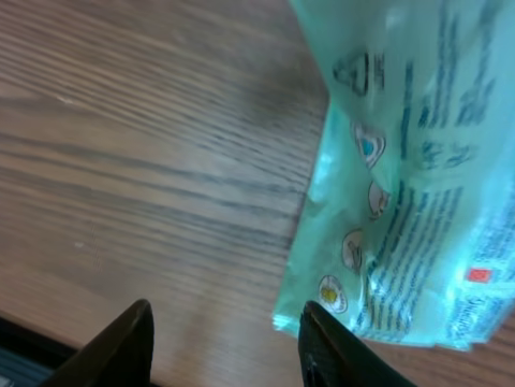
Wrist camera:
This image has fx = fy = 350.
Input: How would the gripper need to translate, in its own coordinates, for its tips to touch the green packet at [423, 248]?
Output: 5.3 centimetres to the right, 1.9 centimetres up, 0.6 centimetres forward
